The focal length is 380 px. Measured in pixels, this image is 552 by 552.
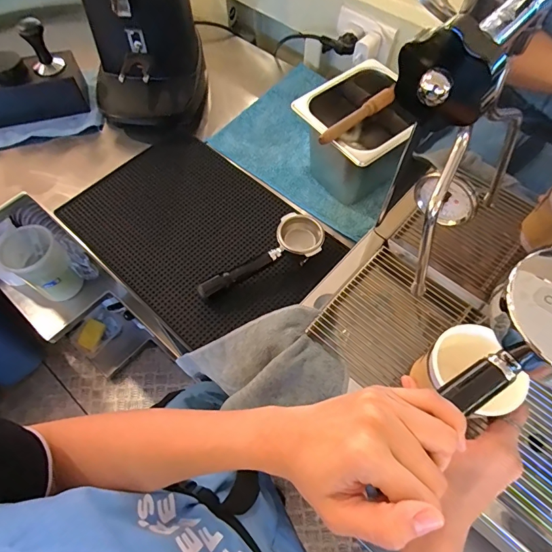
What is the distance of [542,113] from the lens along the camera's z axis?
0.60m

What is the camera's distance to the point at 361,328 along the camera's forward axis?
0.47 m

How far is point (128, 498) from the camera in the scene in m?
0.30

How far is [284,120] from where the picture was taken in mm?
770

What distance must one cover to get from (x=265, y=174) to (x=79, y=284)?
613mm

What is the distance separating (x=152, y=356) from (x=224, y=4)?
107.7 cm

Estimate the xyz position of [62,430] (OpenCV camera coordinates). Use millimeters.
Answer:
(-186, 135, 326)

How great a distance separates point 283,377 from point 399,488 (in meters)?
0.24

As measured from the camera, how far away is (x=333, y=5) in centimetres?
73.3

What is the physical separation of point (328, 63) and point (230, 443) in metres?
0.83

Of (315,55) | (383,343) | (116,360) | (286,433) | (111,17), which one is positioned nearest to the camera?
(286,433)

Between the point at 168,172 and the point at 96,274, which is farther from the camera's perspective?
the point at 96,274

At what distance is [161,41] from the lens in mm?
695

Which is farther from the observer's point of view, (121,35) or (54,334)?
(54,334)

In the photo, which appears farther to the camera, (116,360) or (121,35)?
(116,360)

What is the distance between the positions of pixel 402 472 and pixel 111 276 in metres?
0.96

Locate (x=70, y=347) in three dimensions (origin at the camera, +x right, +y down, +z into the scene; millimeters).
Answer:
(-740, 259, 1352)

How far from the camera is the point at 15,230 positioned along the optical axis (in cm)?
88.6

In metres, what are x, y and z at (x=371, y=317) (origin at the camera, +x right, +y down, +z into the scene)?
(0.118, 0.052, 0.480)

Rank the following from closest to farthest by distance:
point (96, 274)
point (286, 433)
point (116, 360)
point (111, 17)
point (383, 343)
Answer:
point (286, 433), point (383, 343), point (111, 17), point (96, 274), point (116, 360)

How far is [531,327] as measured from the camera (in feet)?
0.78

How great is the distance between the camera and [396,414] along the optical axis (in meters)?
0.24

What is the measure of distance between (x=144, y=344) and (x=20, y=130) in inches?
32.08
